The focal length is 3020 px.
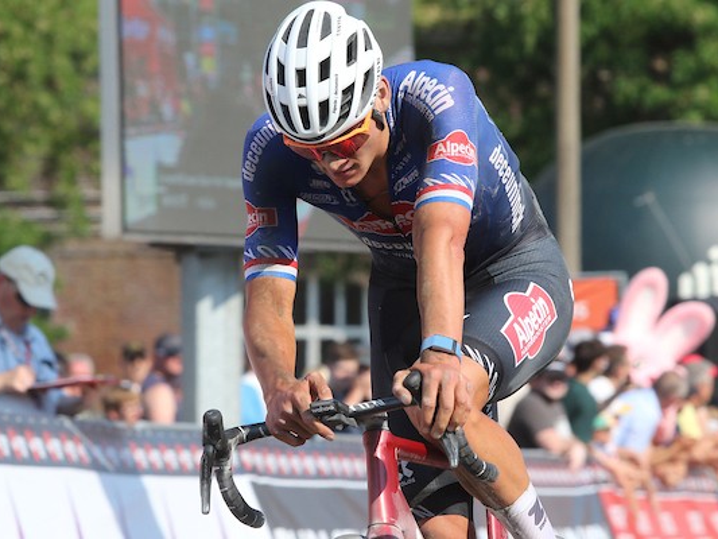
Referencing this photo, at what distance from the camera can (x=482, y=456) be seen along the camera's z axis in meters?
8.22

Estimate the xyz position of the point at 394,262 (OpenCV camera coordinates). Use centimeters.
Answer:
(12, -2, 1009)

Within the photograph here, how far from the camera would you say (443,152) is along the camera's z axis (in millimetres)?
8514

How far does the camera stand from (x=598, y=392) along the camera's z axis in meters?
20.9

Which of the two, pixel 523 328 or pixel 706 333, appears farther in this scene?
pixel 706 333

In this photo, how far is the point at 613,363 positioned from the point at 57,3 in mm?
23314

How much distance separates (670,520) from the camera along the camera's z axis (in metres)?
20.0

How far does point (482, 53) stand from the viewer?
46.5 metres

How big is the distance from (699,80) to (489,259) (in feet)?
114

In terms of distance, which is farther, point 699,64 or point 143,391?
point 699,64

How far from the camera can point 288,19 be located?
835cm

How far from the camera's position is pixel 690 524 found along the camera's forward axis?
67.2 feet

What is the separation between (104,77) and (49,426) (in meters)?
2.89

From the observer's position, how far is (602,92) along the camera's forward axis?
47501 mm

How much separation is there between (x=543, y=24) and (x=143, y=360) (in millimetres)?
23967

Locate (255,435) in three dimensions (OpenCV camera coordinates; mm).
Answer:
(-271, 435, 7895)

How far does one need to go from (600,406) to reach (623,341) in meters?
4.44

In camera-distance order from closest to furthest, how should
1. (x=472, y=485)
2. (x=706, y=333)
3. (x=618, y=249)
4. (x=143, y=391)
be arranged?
(x=472, y=485)
(x=143, y=391)
(x=706, y=333)
(x=618, y=249)

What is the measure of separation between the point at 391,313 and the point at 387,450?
209cm

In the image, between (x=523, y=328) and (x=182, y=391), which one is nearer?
(x=523, y=328)

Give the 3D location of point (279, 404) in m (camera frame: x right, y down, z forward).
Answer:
(-0.21, 0.36, 8.04)

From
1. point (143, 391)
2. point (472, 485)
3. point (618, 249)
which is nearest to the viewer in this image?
point (472, 485)

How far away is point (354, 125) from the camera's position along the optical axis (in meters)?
8.31
